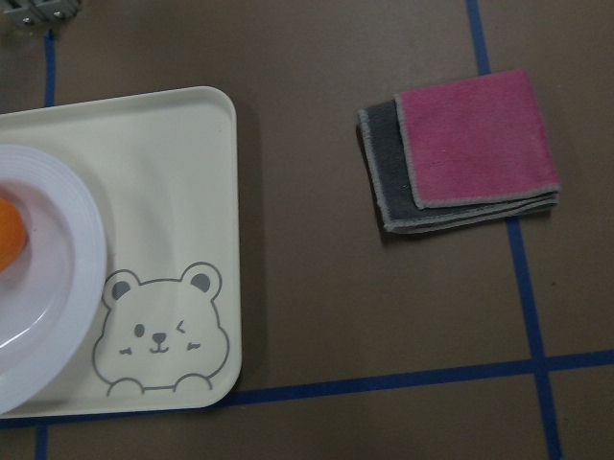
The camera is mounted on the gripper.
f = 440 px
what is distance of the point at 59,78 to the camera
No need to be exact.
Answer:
0.43 meters
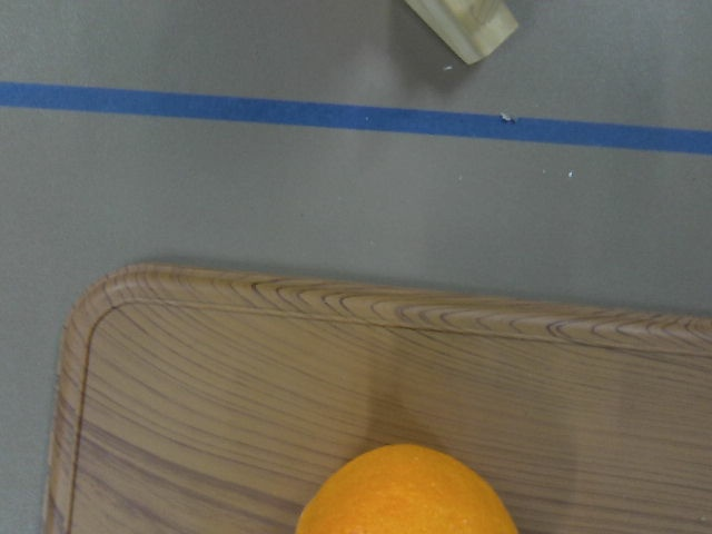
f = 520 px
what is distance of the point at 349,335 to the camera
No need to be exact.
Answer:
0.20 meters
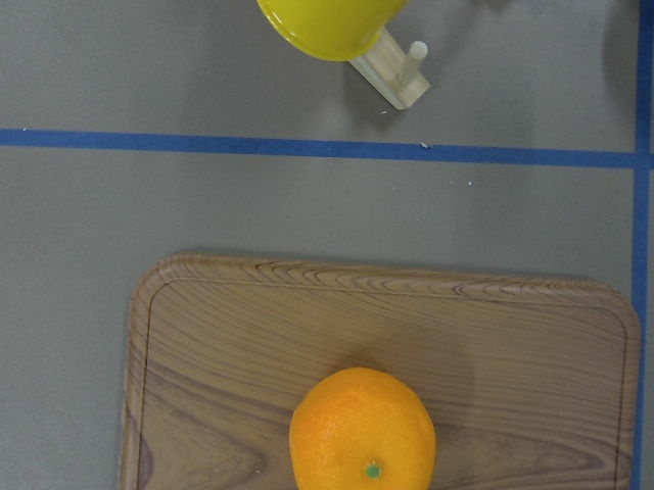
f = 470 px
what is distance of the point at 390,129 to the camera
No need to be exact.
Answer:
0.29 meters
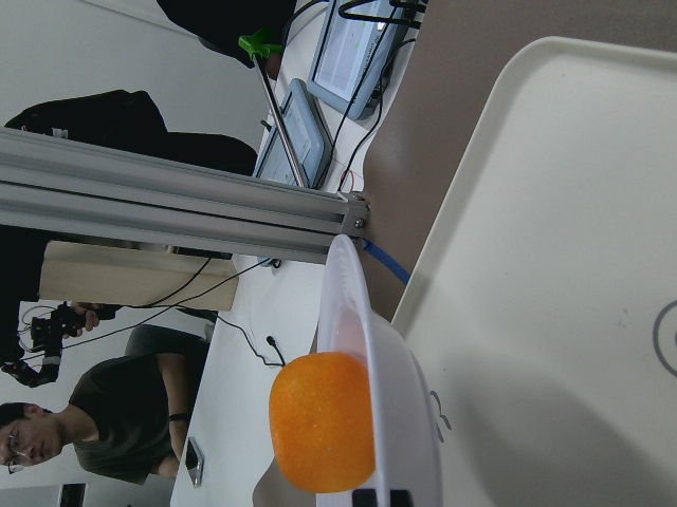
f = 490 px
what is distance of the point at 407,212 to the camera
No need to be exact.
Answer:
0.40 meters
